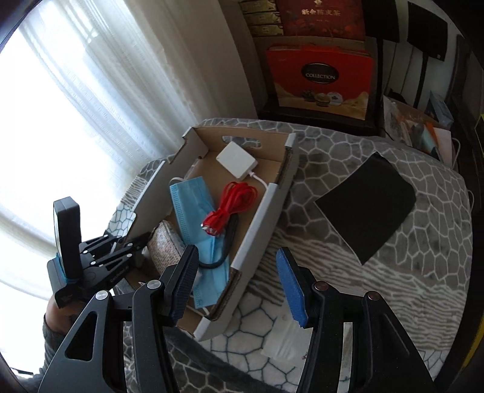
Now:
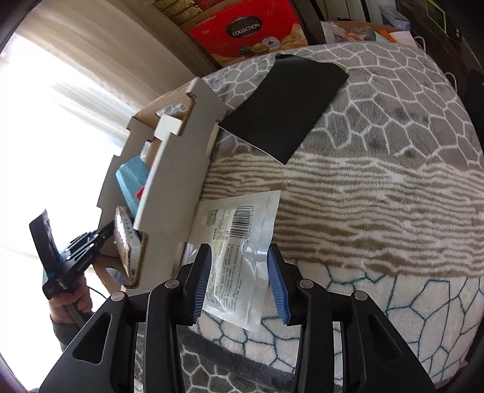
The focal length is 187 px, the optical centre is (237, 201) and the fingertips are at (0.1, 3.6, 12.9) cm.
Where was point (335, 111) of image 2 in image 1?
[403, 232]
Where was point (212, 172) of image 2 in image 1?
[303, 250]
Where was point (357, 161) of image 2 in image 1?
[404, 276]
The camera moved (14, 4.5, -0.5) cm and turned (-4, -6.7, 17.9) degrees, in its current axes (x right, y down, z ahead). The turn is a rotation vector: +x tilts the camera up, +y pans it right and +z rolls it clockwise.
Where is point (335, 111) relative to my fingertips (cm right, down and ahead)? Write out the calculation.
Same point in image 1: (403, 232)
Lens distortion: too large to triangulate
Estimated depth ≈ 14.6 cm
Right of the camera ≈ 9.4 cm
Down from the camera ≈ -8.6 cm
From the fingertips = (right, down, depth) − fingertips = (9.4, -8.6, 14.6) − (0.1, 3.6, 12.9) = (9.3, -12.2, 1.7) cm
Is that point where the fingertips would close? no
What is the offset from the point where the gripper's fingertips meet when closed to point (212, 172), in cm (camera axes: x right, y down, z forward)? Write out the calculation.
Same point in image 1: (303, 250)
Lens distortion: small
Corrected for the turn = (303, 250) rotated by (4, 6.7, -17.9) degrees = (338, 212)
Parallax in x = 338 − 212 = 126 px
Pixels from centre = 338 − 237 = 101 px
Depth = (focal length × move right − pixels from centre × move ahead) ÷ parallax = (187 × 14 − 101 × (-0.5)) ÷ 126 = (2618 − (-50.5)) ÷ 126 = 2668.5 ÷ 126 = 21.2 cm
Right of the camera = (x − centre x) × depth ÷ focal length = (212 − 237) × 21.2 ÷ 187 = -2.8 cm
Down from the camera = (y − centre y) × depth ÷ focal length = (172 − 201) × 21.2 ÷ 187 = -3.3 cm
From the fingertips = (right, down, depth) − fingertips = (-2.8, -3.3, 21.2) − (0.1, 3.6, 12.9) = (-2.9, -6.9, 8.3) cm
Is that point where the fingertips would close? no
